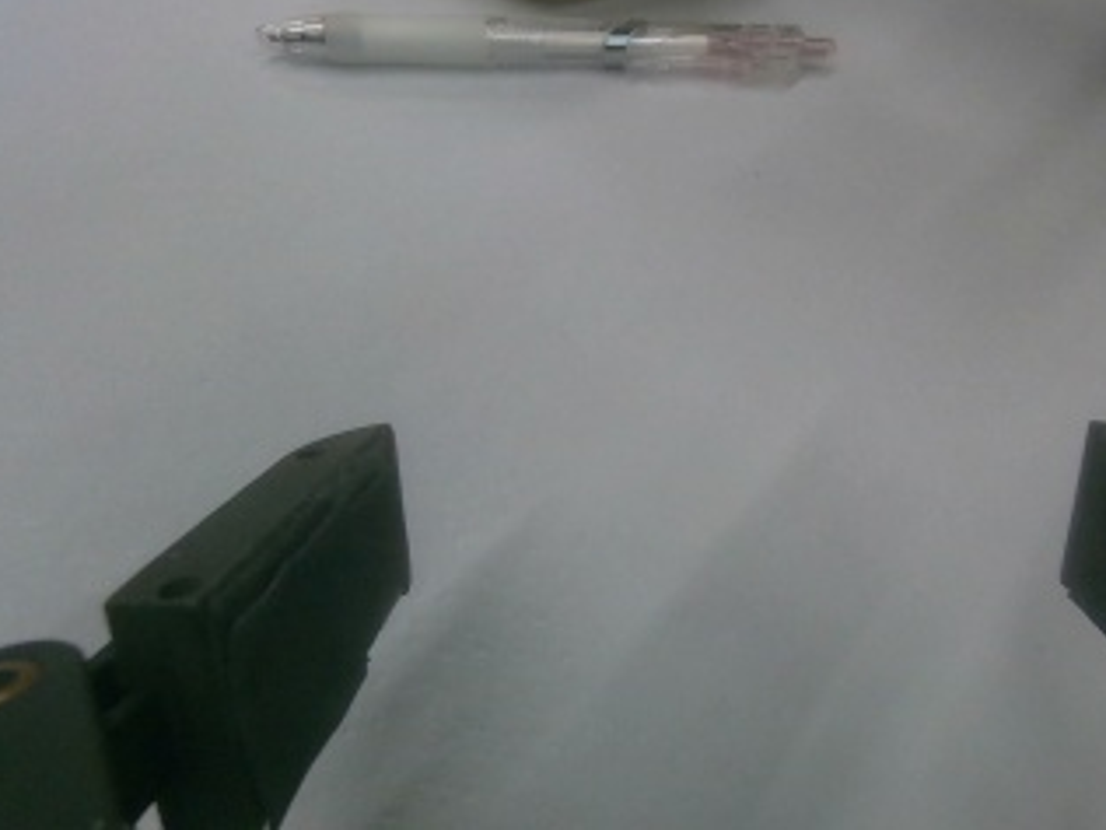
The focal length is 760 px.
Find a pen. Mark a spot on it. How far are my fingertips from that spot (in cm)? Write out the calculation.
Where the fingertips would meet: at (726, 460), depth ≈ 11.4 cm
Pen: at (551, 43), depth ≈ 19.9 cm
Ahead = object depth − fingertip depth = 19.9 − 11.4 = 8.5 cm
Right of the fingertips ≈ -3.9 cm
Down from the fingertips ≈ -10.4 cm
Straight-line distance = √(ahead² + right² + down²) = √(8.5² + (-3.9)² + (-10.4)²) = 14.0 cm
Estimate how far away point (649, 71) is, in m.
0.206
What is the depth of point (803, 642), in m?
0.126
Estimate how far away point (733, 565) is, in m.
0.132
